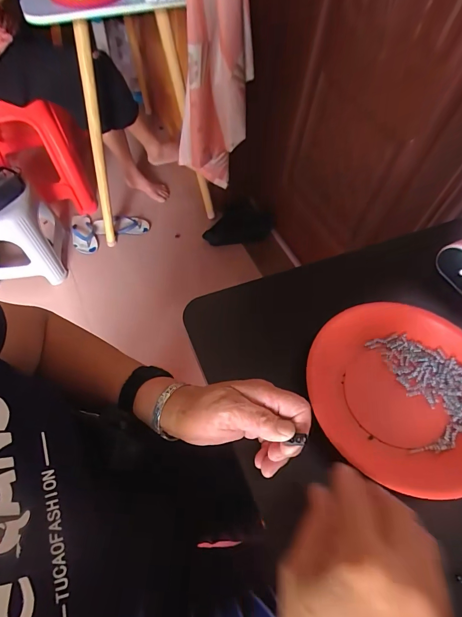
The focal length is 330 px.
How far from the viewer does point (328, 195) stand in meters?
1.320

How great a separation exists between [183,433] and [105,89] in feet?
4.013

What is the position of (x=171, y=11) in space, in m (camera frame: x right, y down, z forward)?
(-0.155, -0.745, 0.930)

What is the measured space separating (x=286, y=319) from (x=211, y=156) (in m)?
0.963

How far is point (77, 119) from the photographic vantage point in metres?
1.148

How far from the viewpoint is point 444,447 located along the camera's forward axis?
0.324 m

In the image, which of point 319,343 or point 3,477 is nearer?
point 3,477

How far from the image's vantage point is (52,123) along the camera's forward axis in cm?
118.0

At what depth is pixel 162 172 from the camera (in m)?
1.575

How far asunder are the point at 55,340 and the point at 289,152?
3.859 ft

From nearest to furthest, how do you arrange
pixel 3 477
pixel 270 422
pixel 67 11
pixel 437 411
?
pixel 3 477 → pixel 270 422 → pixel 437 411 → pixel 67 11

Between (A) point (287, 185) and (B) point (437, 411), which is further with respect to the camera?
(A) point (287, 185)

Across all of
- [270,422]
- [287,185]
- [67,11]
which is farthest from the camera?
[287,185]

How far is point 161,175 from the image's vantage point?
1.595 m

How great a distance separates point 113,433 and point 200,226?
139.4 centimetres

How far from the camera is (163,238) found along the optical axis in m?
1.483

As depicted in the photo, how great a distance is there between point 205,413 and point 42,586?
5.71 inches

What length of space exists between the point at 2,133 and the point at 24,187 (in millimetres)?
459

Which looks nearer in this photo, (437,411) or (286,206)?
(437,411)

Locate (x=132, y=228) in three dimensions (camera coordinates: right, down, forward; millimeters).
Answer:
(-422, -331, 1446)

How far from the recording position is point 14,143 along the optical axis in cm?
138.6

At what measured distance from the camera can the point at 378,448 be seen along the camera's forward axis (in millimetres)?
322

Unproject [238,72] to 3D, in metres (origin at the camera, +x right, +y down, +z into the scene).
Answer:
(0.017, -0.665, 1.041)
